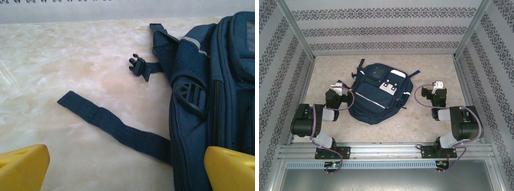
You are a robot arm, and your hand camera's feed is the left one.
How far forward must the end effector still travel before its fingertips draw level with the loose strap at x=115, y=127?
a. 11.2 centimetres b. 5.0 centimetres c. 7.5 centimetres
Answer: c
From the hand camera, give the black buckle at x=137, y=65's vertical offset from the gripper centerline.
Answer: 1.0 centimetres up
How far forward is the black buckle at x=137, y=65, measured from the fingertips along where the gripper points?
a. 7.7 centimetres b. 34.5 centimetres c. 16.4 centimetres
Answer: c
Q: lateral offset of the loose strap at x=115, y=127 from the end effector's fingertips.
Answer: 1.2 centimetres left
